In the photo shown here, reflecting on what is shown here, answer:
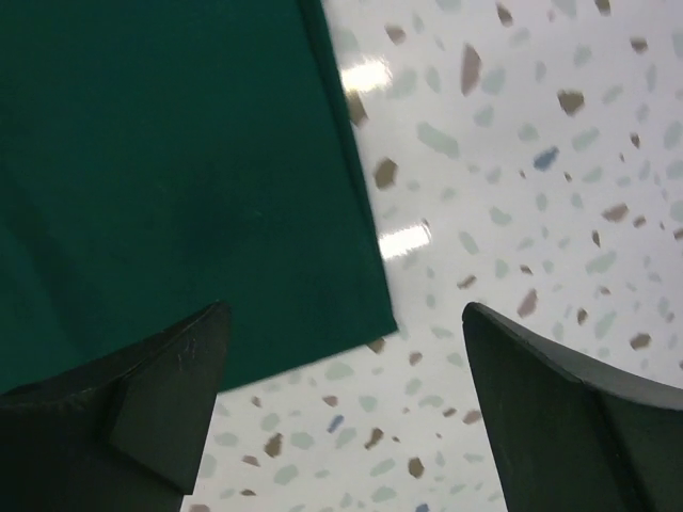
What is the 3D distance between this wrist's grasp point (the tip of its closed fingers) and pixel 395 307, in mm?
140

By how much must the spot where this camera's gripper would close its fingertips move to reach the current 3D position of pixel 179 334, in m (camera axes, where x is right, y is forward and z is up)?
(-0.043, -0.040, -0.001)

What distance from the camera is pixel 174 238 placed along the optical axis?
243mm

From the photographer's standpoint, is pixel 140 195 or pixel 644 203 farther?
pixel 644 203

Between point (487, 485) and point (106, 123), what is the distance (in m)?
0.38

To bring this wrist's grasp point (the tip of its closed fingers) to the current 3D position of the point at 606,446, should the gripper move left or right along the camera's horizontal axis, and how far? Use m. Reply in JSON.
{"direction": "right", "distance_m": 0.043}

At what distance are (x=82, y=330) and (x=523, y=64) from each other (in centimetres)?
31.0

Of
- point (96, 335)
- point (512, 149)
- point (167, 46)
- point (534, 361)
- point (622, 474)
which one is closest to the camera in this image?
point (622, 474)

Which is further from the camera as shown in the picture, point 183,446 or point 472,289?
point 472,289

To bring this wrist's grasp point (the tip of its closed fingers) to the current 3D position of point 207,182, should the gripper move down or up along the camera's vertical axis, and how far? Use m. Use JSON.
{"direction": "up", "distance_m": 0.063}

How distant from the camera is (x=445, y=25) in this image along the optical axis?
24.0 centimetres

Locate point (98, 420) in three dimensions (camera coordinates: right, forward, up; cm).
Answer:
(-4.3, 7.1, -2.7)

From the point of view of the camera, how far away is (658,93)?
279 mm

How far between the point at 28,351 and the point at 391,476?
0.858ft

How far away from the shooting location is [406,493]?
33.3cm

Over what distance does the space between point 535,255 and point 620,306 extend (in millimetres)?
94

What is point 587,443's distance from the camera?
0.07 metres

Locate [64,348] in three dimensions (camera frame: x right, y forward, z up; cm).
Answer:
(-16.8, 24.4, -5.0)

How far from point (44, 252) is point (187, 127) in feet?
0.35

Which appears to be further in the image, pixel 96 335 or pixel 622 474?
pixel 96 335

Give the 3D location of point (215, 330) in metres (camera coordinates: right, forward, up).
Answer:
(-0.042, 0.132, -0.021)

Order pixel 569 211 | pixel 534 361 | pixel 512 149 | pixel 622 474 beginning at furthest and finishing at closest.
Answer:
pixel 569 211, pixel 512 149, pixel 534 361, pixel 622 474

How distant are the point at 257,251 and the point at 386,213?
8.3cm

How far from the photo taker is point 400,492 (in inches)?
13.08

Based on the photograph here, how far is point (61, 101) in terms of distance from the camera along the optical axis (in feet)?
0.70

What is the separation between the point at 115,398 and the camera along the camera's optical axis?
76 millimetres

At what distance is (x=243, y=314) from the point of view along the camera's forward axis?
0.864 feet
